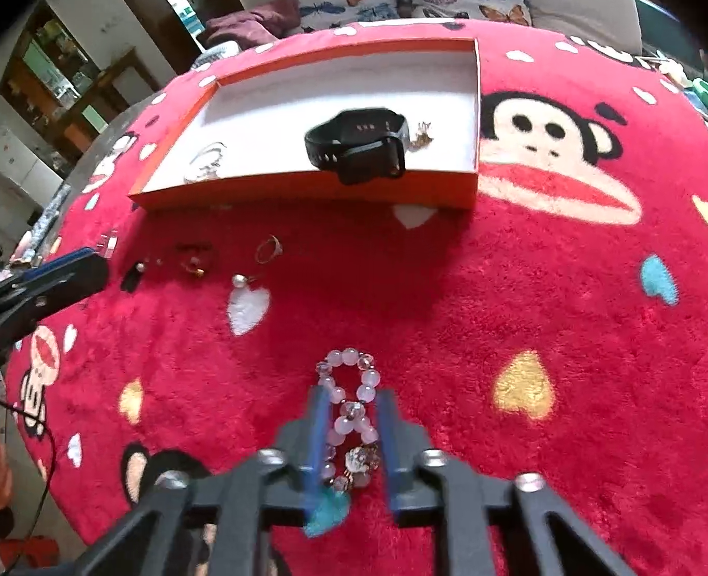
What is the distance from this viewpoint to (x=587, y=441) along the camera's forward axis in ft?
0.325

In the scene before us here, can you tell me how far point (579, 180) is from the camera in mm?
155

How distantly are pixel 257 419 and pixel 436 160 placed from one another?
0.592 feet

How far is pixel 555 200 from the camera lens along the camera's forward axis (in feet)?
0.503

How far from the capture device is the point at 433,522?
6.2 centimetres

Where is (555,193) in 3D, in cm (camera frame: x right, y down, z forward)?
(11.8, -5.8, 15.5)

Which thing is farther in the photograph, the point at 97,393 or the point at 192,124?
the point at 192,124

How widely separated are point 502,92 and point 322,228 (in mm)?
193

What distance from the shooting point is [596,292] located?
0.126 metres

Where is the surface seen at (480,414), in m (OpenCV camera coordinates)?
(0.054, 0.053, 0.119)

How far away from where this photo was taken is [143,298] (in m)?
0.207

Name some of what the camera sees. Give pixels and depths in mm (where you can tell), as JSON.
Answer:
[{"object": "pink bead bracelet", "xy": [351, 409]}, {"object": "blanket", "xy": [555, 291], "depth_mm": 132}, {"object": "tray", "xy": [307, 189], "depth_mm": 183}]

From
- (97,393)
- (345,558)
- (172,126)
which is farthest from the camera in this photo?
(172,126)

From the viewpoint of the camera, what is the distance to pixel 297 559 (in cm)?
10.6

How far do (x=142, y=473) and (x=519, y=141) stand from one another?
331 mm

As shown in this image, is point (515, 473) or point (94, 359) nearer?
point (515, 473)

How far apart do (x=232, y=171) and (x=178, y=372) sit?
6.43 inches

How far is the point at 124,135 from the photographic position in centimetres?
42.2
